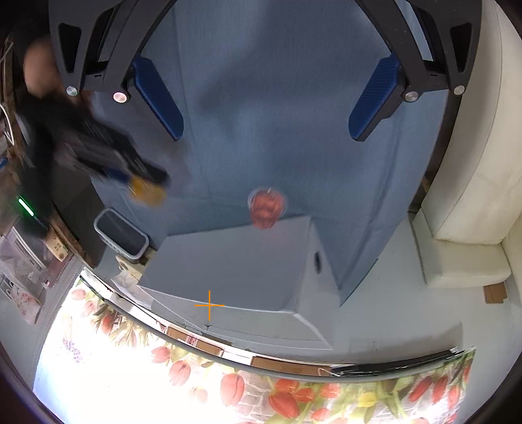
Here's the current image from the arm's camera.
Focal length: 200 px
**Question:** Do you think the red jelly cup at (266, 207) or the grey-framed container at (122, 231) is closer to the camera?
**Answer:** I'd say the red jelly cup.

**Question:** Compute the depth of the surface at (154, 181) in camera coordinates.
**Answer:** Roughly 18.0 cm.

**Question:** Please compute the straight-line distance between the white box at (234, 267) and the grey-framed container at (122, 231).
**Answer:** About 31.0 cm, straight-line.

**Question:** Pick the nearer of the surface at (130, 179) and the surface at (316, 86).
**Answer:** The surface at (316, 86) is closer to the camera.

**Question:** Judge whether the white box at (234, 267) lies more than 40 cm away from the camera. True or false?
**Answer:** false

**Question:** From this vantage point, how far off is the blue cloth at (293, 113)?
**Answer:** The depth is 16.5 cm.

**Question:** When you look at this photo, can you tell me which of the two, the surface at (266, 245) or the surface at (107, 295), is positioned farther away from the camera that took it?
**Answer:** The more distant is the surface at (107, 295).

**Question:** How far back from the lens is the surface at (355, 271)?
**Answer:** Depth: 28.3 cm.

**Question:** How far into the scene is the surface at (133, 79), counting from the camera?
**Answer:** I'd estimate 5.7 cm.

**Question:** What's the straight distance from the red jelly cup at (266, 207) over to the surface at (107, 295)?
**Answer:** My estimate is 85.6 cm.

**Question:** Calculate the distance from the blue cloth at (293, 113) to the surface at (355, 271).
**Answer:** Somewhere around 25.6 cm.

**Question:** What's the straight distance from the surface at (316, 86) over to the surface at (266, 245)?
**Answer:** 17.1 cm

